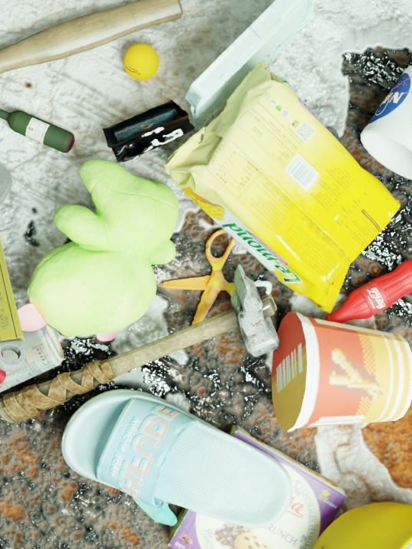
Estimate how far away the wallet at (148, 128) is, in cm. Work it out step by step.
Edges: (109, 147), (187, 114)
Actual span across the view ≈ 9.1 cm
Span in the image = √((187 - 109)² + (147 - 114)²) = 85 px
Focal length ≈ 700 px
Depth = focal length · actual span / span in the image = 700 · 9.1 / 85 = 74.9 cm
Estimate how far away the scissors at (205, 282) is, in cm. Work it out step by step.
Edges: (165, 288), (224, 230)
Actual span across the view ≈ 9.3 cm
Span in the image = √((224 - 165)² + (288 - 230)²) = 83 px
Depth = focal length · actual span / span in the image = 700 · 9.3 / 83 = 78.4 cm
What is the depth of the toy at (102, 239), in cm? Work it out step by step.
Edges: (123, 166), (62, 335)
Actual span across the view ≈ 18.7 cm
Span in the image = √((123 - 62)² + (335 - 166)²) = 180 px
Depth = focal length · actual span / span in the image = 700 · 18.7 / 180 = 72.7 cm
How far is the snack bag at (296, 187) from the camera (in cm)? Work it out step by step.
Edges: (172, 154), (334, 306)
Actual span across the view ≈ 23.8 cm
Span in the image = √((334 - 172)² + (306 - 154)²) = 222 px
Depth = focal length · actual span / span in the image = 700 · 23.8 / 222 = 75.0 cm
